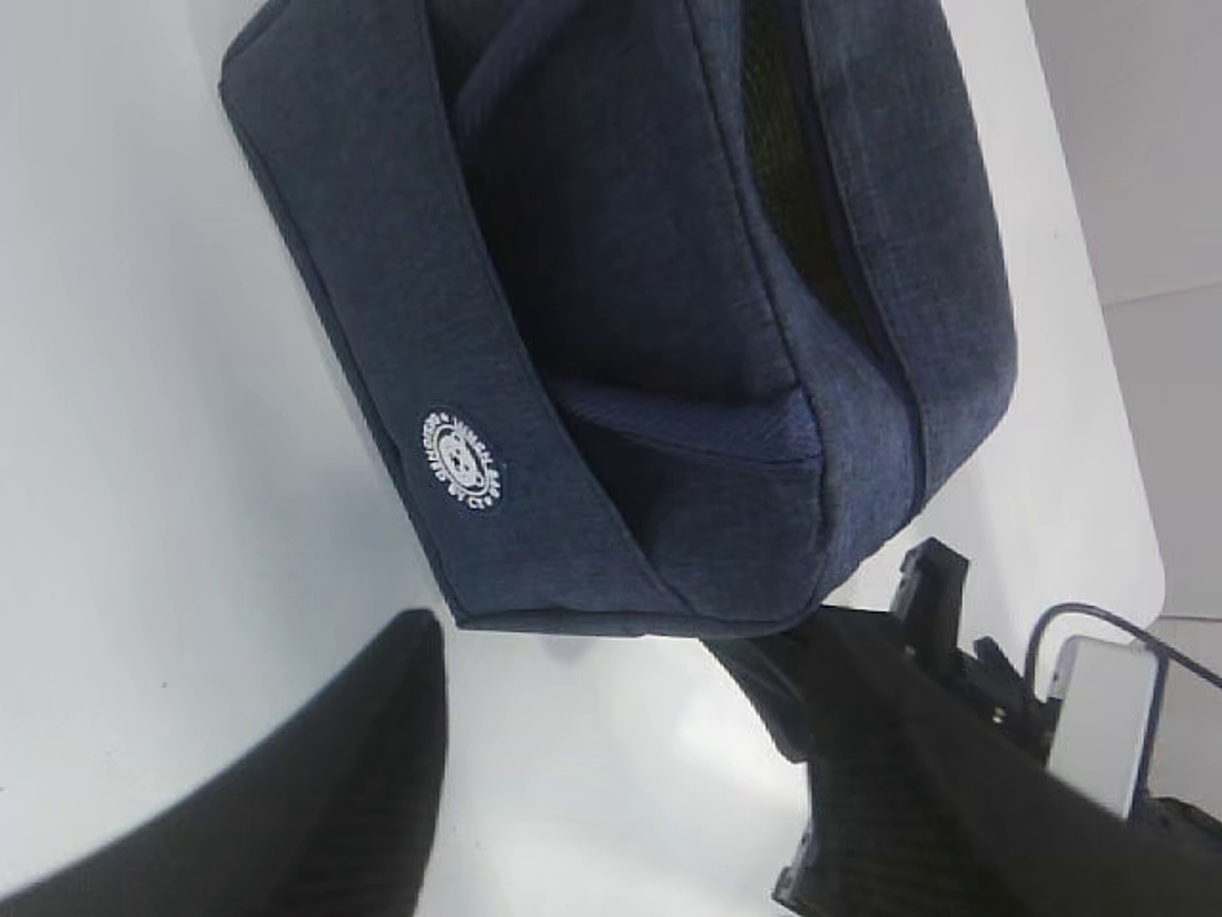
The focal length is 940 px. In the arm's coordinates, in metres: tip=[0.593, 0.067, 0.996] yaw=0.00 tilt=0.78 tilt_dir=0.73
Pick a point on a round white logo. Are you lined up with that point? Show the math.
Round white logo: pixel (466, 461)
Going straight down, the gripper lands at: (228, 596)
Offset right in the picture ≈ 0.045 m
Offset up in the picture ≈ 0.039 m
Picture right, in the arm's axes = (cos(yaw), sin(yaw)) = (cos(0.00), sin(0.00)) = (1.000, 0.000)
Picture up, in the arm's axes = (-sin(yaw), cos(yaw)) = (0.000, 1.000)
Move = offset right × picture right + offset up × picture up = 0.045 × (1.000, 0.000) + 0.039 × (0.000, 1.000) = (0.045, 0.039) m
Goal = tip + move = (0.593, 0.067) + (0.045, 0.039) = (0.638, 0.106) m
Distance to move = √(0.045² + 0.039²) = 0.060 m
Lined up (within 0.02 m)? 0.060 ≥ 0.02, so no
